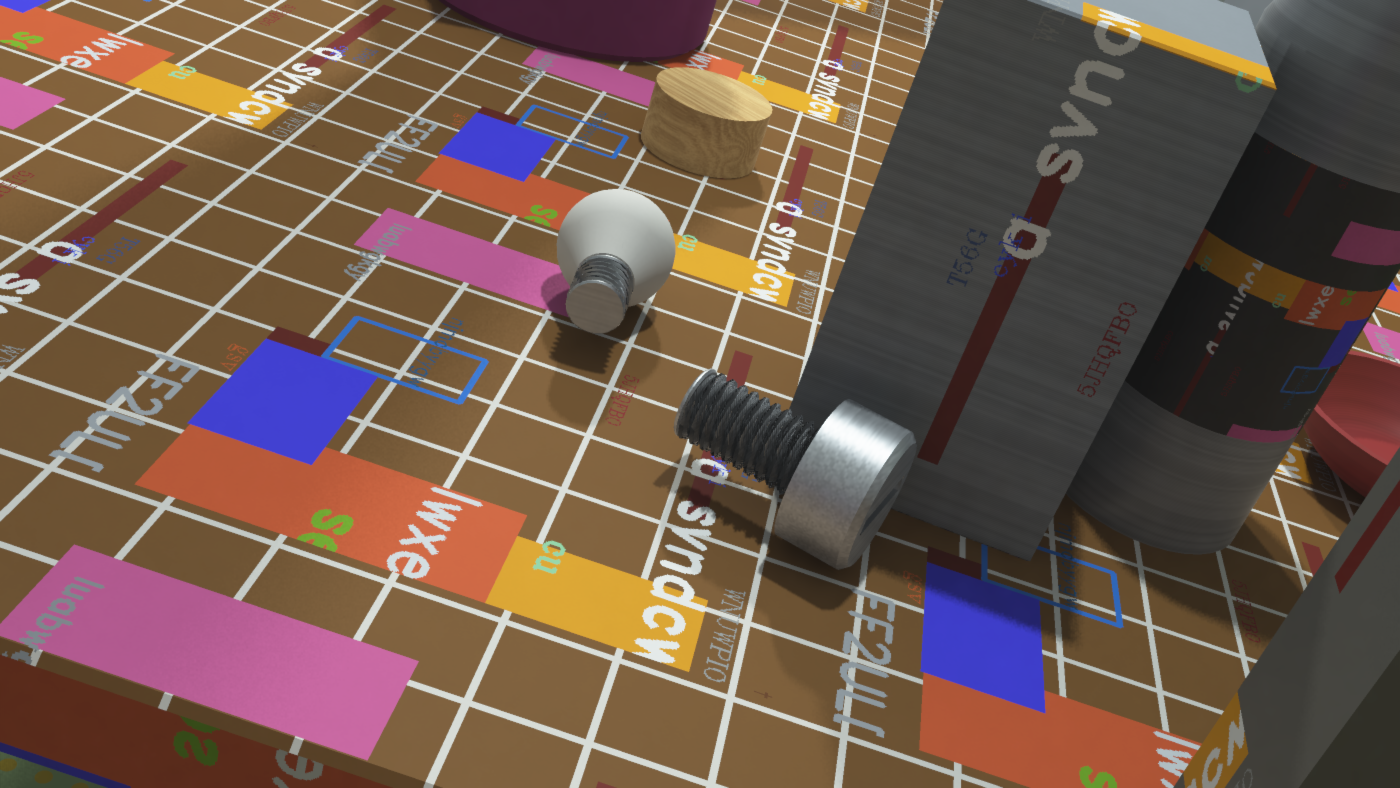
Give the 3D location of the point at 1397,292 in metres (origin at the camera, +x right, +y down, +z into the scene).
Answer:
(0.308, -0.045, 0.633)

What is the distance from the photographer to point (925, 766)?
0.304 meters

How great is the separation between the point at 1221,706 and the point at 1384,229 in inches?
4.84

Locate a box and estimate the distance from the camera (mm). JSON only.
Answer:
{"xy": [1031, 240], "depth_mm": 336}

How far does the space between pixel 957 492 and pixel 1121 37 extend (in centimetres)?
12.3

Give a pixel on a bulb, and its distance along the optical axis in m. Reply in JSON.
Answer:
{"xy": [613, 256], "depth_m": 0.401}

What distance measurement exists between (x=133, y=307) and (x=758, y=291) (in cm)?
19.2

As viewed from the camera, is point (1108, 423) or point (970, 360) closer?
point (970, 360)

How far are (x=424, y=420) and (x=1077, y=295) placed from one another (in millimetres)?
162

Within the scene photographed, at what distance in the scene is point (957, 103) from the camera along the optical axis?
325 mm

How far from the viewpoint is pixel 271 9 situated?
0.545m

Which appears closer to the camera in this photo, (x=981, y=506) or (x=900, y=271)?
(x=900, y=271)

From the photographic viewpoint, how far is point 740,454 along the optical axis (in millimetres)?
352

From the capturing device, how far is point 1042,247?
0.336 metres

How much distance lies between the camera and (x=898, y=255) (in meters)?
0.346

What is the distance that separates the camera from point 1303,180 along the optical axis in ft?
1.136

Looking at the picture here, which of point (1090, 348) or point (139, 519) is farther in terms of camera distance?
point (1090, 348)

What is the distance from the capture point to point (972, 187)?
33.4 cm

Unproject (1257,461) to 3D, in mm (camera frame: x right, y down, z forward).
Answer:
(151, 18, 388)
